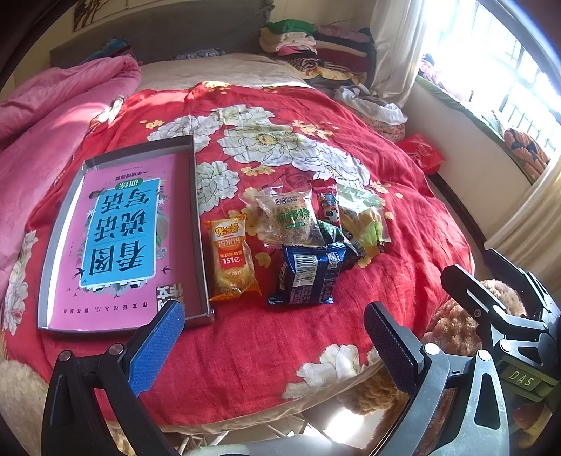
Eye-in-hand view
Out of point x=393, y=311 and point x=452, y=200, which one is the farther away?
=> point x=452, y=200
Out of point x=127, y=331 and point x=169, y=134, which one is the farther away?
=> point x=169, y=134
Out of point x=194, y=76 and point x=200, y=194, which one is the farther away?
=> point x=194, y=76
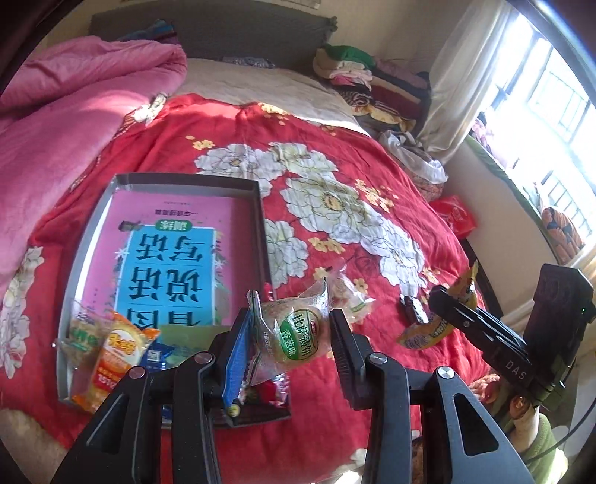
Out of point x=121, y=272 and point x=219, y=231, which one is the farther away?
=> point x=219, y=231
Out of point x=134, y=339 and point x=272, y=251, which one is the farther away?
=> point x=272, y=251
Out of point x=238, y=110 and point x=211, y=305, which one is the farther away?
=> point x=238, y=110
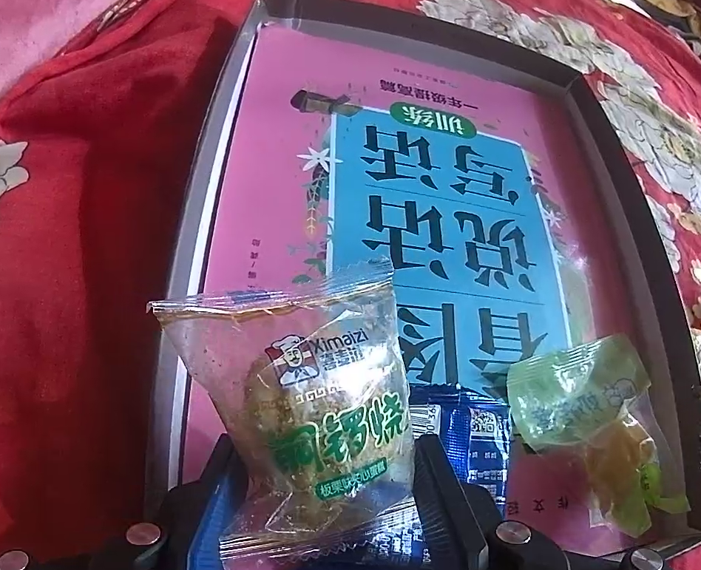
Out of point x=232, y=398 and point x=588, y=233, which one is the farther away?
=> point x=588, y=233
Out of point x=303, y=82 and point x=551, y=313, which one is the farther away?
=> point x=303, y=82
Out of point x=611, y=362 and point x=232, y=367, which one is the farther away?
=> point x=611, y=362
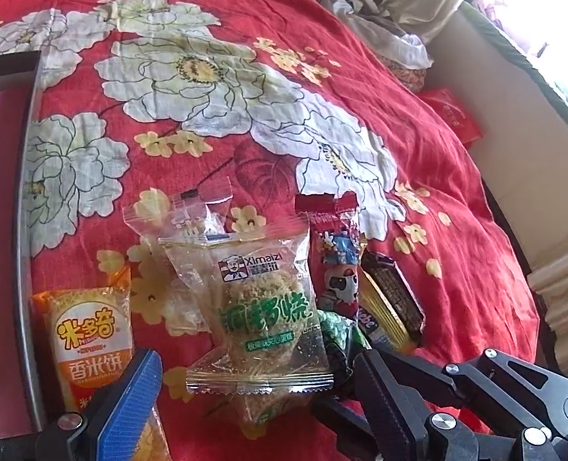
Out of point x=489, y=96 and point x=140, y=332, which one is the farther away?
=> point x=489, y=96
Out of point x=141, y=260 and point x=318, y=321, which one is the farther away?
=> point x=141, y=260
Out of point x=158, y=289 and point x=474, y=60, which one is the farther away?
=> point x=474, y=60
